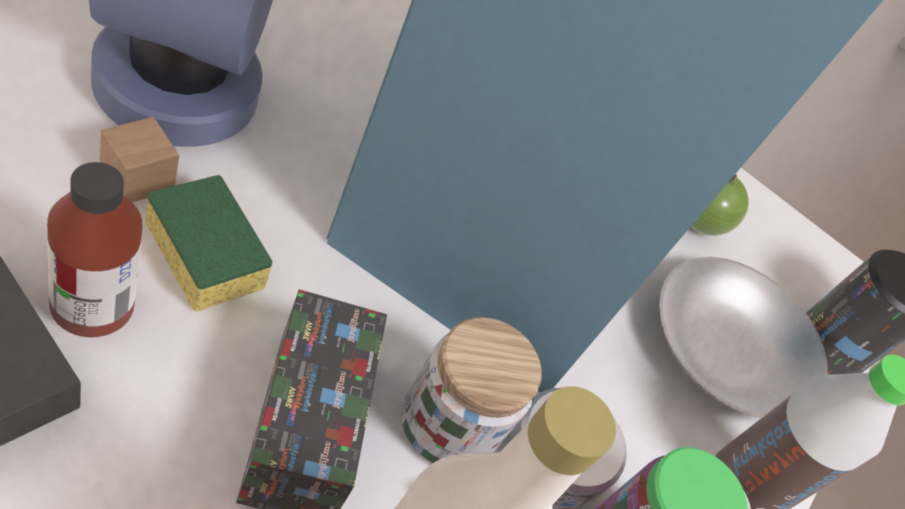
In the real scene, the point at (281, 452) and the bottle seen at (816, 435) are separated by 0.355 m, point to point.
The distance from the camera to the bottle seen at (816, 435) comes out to 0.613 m.
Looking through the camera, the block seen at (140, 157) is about 0.681 m away.
